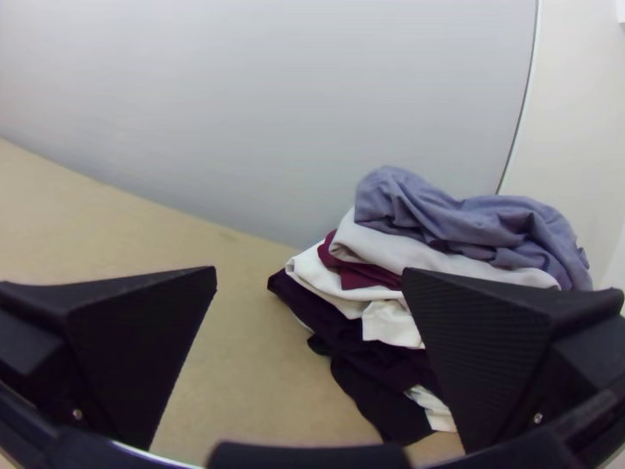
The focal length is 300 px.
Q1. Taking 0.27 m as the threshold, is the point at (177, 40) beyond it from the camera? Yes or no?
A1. Yes

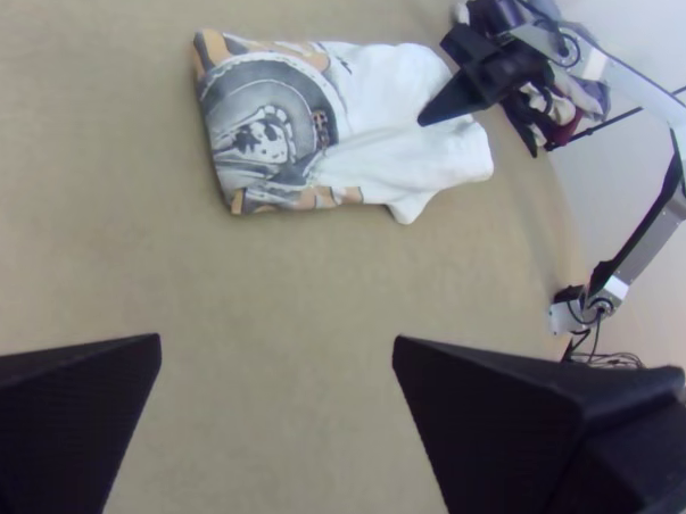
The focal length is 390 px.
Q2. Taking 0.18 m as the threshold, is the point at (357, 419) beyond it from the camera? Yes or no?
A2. Yes

